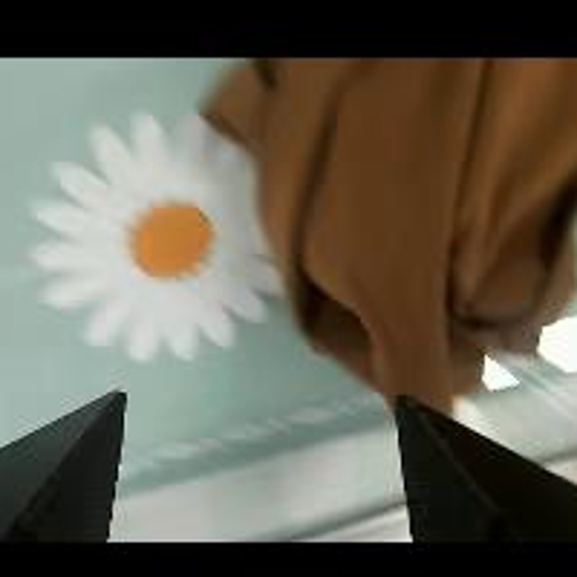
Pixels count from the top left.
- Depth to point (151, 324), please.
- ~318mm
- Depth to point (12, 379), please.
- ~308mm
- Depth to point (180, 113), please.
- ~296mm
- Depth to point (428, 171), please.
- ~327mm
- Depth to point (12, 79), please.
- ~276mm
